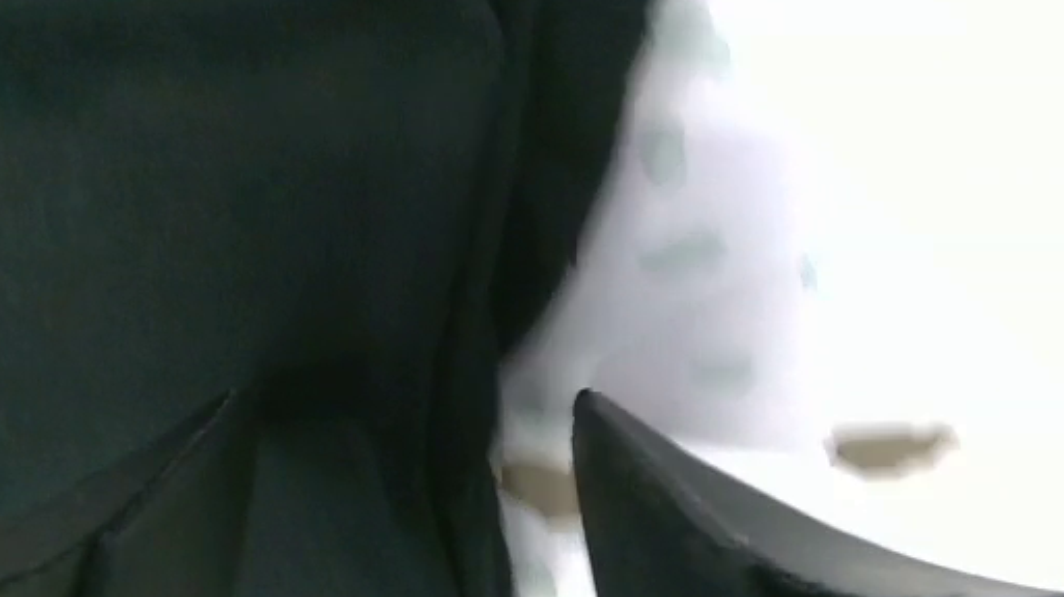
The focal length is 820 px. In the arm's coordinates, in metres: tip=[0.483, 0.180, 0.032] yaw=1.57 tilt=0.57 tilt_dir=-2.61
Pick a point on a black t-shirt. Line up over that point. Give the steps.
Black t-shirt: at (113, 115)
Spot straight below the gripper: (411, 411)
Offset right in the image ≈ -0.051 m
Offset up in the image ≈ 0.052 m
Image right, in the arm's axes = (cos(yaw), sin(yaw)) = (cos(1.57), sin(1.57)) = (0.001, 1.000)
Image up, in the arm's axes = (-sin(yaw), cos(yaw)) = (-1.000, 0.001)
Move = offset right × image right + offset up × image up = -0.051 × (0.001, 1.000) + 0.052 × (-1.000, 0.001) = (-0.052, -0.051) m
New position = tip + move = (0.483, 0.180) + (-0.052, -0.051) = (0.431, 0.129) m
Distance to move = √((-0.052)² + (-0.051)²) = 0.073 m
Lined up to begin with (within 0.02 m)? 0.073 ≥ 0.02, so no
